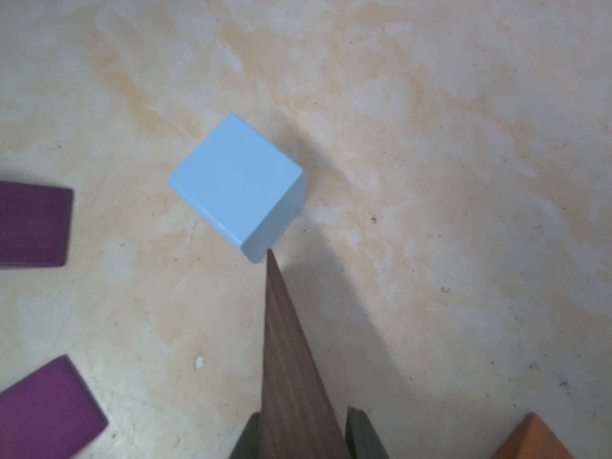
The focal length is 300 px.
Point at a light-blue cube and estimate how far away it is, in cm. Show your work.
Location: (237, 180)
Edge pixels: (210, 222), (278, 149)
Size in the image = sqrt((278 - 210)**2 + (222 - 149)**2) = 100 px
True size ~ 3.0 cm
Distance = focal length * true size / size in the image = 300 * 3.0 / 100 = 9.0 cm
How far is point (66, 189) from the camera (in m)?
0.120
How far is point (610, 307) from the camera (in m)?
0.114
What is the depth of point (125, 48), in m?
0.136
